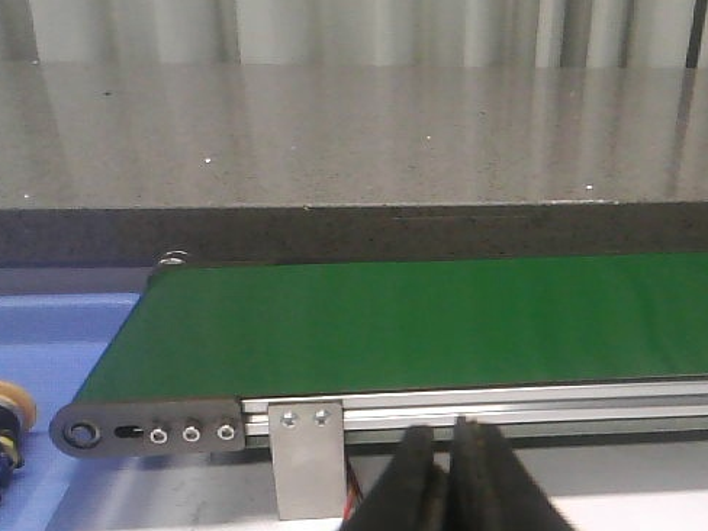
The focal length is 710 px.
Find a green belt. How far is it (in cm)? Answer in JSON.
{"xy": [541, 318], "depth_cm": 39.6}
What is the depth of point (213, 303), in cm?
40.8
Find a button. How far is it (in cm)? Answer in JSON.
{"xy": [6, 411], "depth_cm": 37.9}
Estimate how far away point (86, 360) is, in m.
0.48
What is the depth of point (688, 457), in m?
0.40
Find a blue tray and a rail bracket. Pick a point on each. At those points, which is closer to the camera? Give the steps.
Blue tray: at (55, 324), depth ≈ 49.5 cm
Rail bracket: at (311, 459), depth ≈ 33.8 cm
Compare the depths: 33.8 < 49.5
Answer: rail bracket
